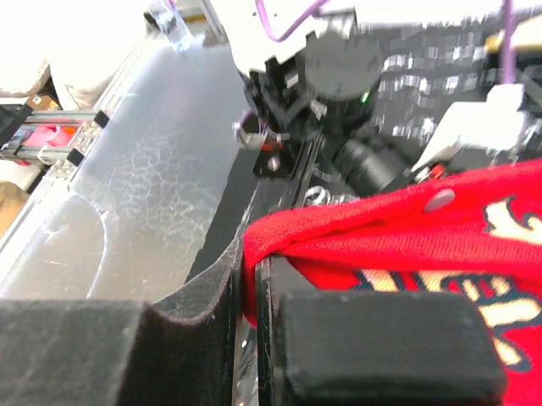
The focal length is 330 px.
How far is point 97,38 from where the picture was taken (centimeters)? 87.0
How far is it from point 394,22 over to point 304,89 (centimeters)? 42.0
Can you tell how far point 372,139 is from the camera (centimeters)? 29.3
